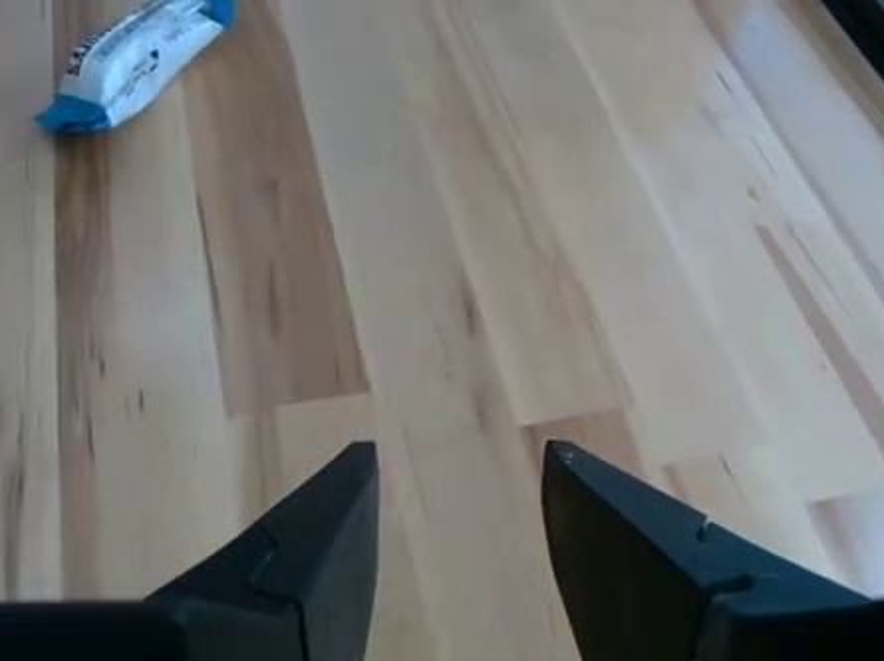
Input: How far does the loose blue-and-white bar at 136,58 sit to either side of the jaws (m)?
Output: left: 0.10 meters
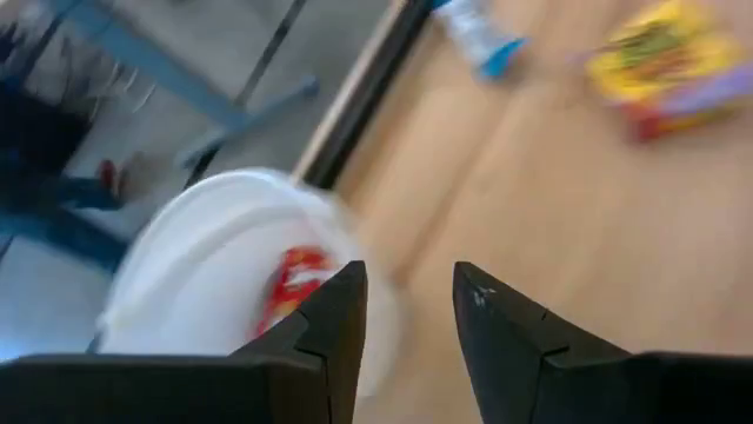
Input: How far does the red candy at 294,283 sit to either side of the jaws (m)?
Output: left: 0.07 meters
